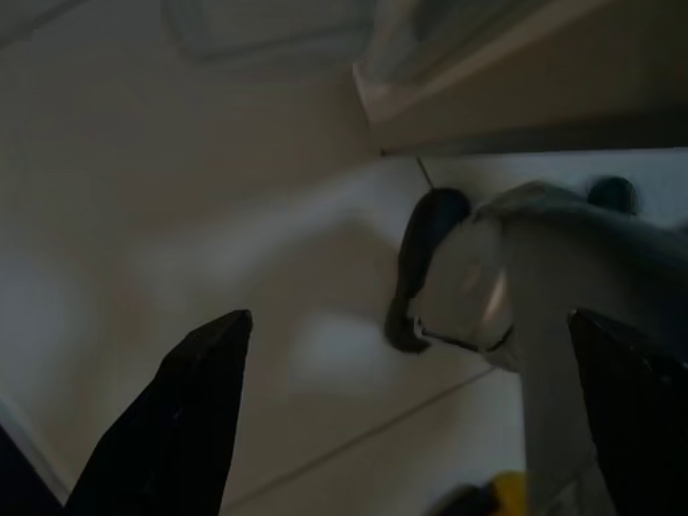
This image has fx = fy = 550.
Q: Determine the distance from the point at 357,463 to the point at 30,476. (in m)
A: 0.38 metres.
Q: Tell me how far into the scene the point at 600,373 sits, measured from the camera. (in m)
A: 0.10 metres.
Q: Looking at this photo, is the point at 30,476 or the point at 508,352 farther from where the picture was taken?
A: The point at 30,476.
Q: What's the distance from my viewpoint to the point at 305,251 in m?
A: 0.61 metres.
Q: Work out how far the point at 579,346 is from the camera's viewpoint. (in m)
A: 0.11 metres.
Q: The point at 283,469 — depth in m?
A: 0.65 metres.
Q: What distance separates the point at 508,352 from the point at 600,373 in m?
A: 0.17 metres.
